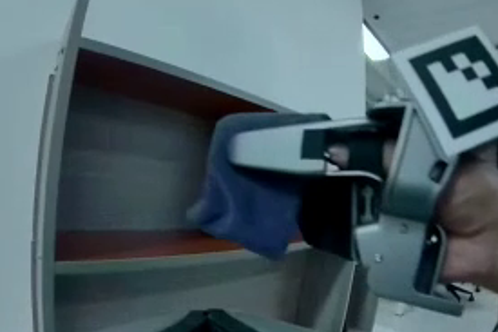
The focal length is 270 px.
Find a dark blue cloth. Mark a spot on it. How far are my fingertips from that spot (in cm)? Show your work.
Where the fingertips would meet: pixel (232, 303), depth ≈ 11.0 cm
Dark blue cloth: pixel (249, 209), depth ≈ 18.9 cm
Forward = object depth - fingertip depth = 18.9 - 11.0 = 7.9 cm
Right of the fingertips ≈ 1.7 cm
Down from the fingertips ≈ -3.1 cm
Distance = √(forward² + right² + down²) = √(7.9² + 1.7² + (-3.1)²) = 8.7 cm
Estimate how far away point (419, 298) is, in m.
0.13
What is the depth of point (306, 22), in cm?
69.1
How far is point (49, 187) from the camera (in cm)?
22.6
